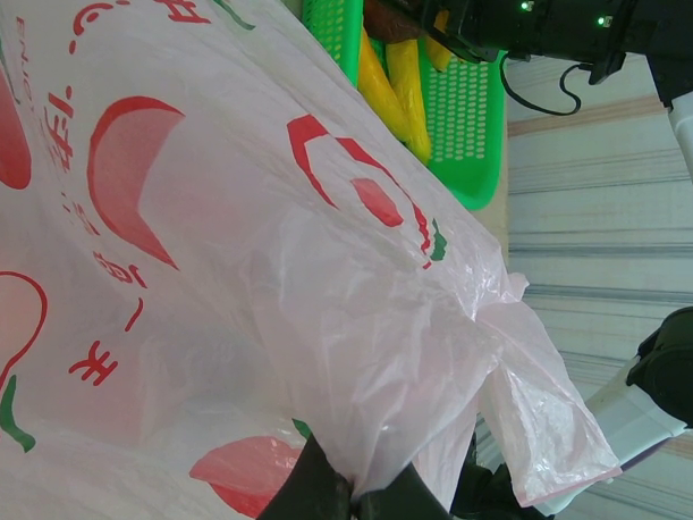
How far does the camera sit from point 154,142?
96mm

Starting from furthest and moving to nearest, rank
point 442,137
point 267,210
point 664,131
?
point 664,131, point 442,137, point 267,210

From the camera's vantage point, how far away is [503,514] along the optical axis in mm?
497

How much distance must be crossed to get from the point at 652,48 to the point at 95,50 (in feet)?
1.121

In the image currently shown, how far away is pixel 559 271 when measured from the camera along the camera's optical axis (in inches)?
30.63

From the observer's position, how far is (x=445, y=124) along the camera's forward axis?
523 millimetres

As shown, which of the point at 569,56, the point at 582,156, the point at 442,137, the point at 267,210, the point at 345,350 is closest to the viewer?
the point at 345,350

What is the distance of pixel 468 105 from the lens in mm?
510

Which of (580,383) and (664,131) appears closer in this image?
(664,131)

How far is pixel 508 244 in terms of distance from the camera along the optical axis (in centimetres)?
78.0

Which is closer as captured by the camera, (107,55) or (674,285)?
(107,55)

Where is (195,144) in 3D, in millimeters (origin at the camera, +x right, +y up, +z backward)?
(-32, 25, -95)

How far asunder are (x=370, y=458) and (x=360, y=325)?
0.072 ft

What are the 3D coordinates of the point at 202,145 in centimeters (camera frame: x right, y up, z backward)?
(-3.1, 2.4, -9.4)

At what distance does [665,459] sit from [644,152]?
482mm

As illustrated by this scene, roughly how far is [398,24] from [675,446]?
73.9 centimetres

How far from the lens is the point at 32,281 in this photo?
0.486ft

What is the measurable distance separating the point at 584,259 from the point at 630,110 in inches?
9.69

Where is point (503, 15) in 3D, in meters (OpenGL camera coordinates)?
(0.126, 0.197, -0.352)

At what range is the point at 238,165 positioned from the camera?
0.306 ft

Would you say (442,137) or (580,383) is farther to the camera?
(580,383)

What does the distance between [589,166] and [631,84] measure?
0.444 feet

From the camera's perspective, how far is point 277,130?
9.4cm
